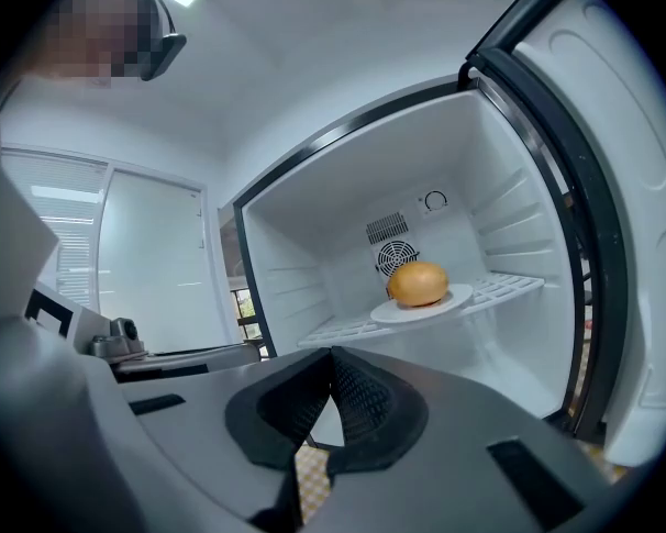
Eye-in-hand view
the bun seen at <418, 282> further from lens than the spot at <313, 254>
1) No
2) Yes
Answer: 1
